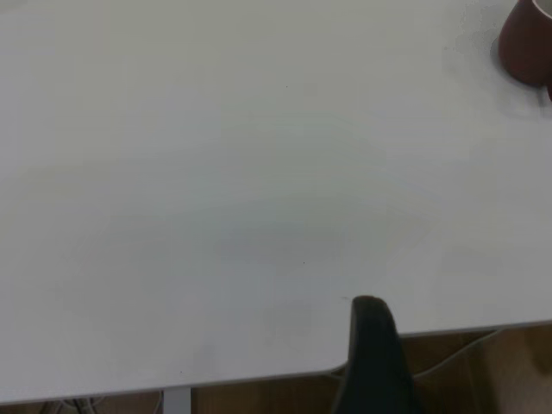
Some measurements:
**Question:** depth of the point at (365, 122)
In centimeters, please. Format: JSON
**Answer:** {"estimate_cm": 55.0}

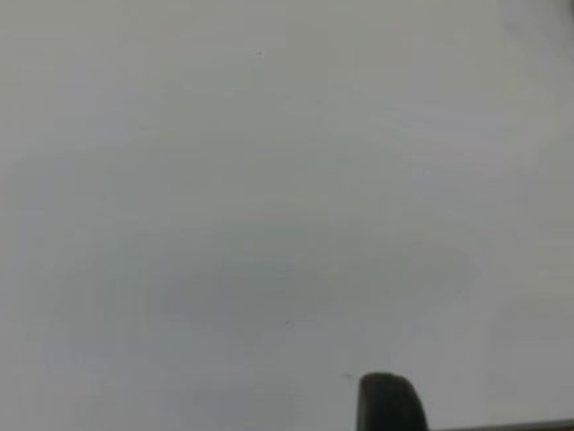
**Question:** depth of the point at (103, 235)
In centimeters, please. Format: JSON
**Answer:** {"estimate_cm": 50.9}

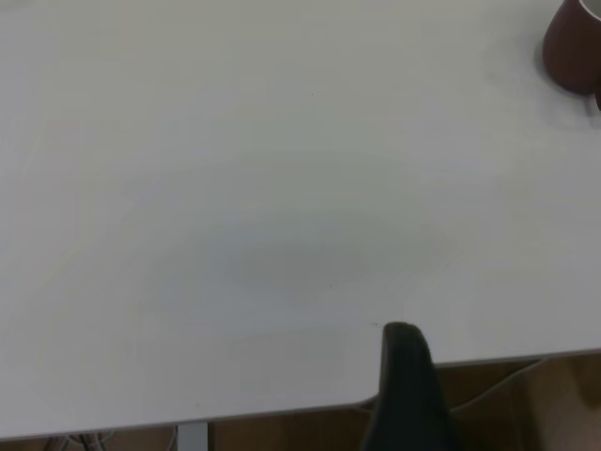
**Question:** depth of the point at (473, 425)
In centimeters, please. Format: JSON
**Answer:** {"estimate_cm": 128.3}

